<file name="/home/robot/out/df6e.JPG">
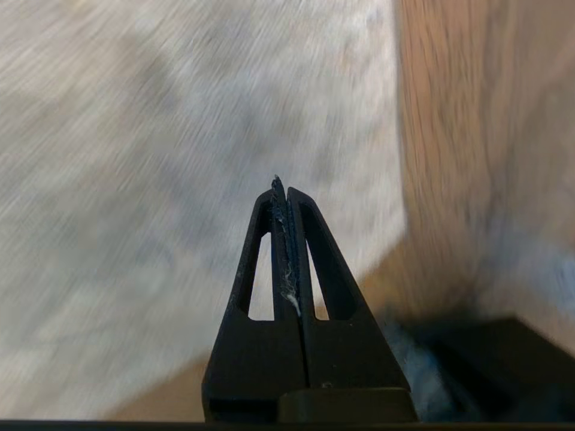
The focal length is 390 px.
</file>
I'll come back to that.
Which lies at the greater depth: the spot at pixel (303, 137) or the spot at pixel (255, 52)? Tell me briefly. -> I think the spot at pixel (303, 137).
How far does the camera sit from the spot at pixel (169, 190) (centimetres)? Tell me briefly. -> Around 29.1 cm.
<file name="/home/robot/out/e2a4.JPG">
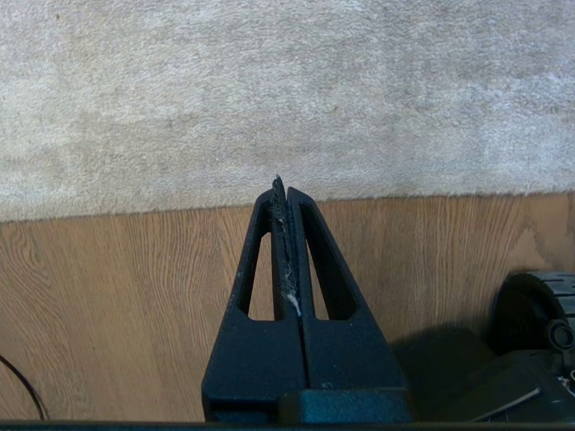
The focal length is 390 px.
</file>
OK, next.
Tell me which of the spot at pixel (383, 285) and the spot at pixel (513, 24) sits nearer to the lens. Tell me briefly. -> The spot at pixel (513, 24), by the look of it.
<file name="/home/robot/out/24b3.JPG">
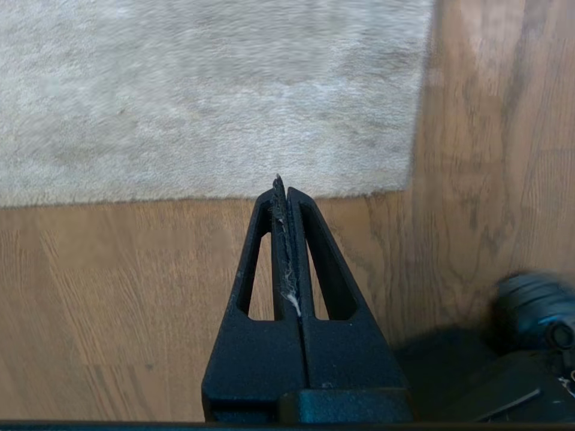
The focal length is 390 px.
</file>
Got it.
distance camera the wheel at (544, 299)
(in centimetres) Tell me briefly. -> Somewhere near 48.1 cm.
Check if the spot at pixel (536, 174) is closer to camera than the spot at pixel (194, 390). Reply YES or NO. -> YES
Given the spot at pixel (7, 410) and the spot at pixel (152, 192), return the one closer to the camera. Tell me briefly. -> Pretty sure it's the spot at pixel (152, 192).
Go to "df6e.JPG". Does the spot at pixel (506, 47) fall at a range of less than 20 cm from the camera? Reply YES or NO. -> NO
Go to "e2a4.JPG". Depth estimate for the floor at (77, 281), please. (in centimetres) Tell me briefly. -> About 54.1 cm.
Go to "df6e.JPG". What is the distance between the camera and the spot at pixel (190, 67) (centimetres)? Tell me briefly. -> Approximately 25.4 cm.
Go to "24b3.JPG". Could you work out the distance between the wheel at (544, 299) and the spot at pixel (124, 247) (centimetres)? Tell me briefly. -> Close to 52.7 cm.
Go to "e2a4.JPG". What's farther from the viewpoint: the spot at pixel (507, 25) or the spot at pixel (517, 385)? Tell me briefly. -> It's the spot at pixel (507, 25).
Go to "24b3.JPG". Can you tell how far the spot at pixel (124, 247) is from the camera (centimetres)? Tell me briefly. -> Estimated at 51.3 cm.
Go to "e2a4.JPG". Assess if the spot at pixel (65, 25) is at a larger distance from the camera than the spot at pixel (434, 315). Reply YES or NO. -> NO
